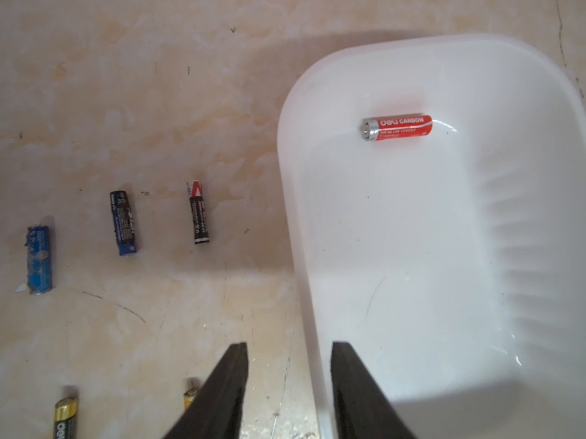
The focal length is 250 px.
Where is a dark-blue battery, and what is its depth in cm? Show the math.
Location: (124, 229)
Endpoints: (118, 190), (127, 254)
Size in pixels = sqrt((127 - 118)^2 + (254 - 190)^2) = 65 px
True size ≈ 4.3 cm
Distance from the camera = focal length * true size / size in pixels = 250 * 4.3 / 65 = 16.5 cm
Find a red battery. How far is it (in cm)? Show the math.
Location: (407, 125)
Endpoints: (362, 130), (432, 123)
Size in pixels = sqrt((432 - 362)^2 + (130 - 123)^2) = 70 px
True size ≈ 5.1 cm
Distance from the camera = focal length * true size / size in pixels = 250 * 5.1 / 70 = 18.2 cm
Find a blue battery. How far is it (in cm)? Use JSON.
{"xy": [39, 232], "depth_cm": 16.6}
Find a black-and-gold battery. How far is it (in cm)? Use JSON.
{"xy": [65, 407], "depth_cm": 15.7}
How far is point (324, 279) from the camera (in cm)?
17.7
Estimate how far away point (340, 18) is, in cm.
20.8
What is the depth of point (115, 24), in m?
0.198
